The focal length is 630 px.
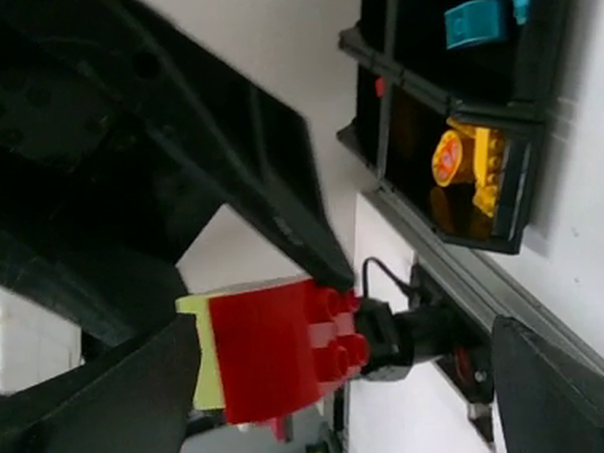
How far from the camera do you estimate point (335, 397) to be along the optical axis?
4.100ft

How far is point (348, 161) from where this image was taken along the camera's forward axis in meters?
0.910

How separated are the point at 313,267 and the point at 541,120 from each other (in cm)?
36.9

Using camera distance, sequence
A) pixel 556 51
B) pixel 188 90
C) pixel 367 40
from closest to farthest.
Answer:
pixel 188 90
pixel 556 51
pixel 367 40

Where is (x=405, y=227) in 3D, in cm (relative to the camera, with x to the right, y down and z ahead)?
(13.8, 0.1, 82.4)

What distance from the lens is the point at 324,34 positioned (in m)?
0.819

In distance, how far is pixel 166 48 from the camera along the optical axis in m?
0.184

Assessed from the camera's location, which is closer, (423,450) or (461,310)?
(461,310)

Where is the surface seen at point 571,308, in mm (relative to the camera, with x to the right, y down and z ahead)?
(228, 70, 508)

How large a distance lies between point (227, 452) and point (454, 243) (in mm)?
2643

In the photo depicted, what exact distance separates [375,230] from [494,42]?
388mm

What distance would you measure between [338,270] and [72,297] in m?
0.081

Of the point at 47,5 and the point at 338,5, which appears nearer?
the point at 47,5

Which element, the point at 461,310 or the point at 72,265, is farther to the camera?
the point at 461,310

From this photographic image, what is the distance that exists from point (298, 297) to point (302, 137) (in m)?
0.071

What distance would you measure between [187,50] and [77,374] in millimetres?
120

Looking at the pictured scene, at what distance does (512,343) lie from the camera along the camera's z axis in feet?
0.387

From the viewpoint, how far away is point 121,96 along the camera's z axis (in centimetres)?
17.6

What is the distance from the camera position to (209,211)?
238 mm

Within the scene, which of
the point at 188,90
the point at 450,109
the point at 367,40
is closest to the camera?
the point at 188,90

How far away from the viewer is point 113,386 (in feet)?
0.331

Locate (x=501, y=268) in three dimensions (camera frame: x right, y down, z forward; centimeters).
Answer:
(19.8, 4.2, 60.6)

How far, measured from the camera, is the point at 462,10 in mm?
531
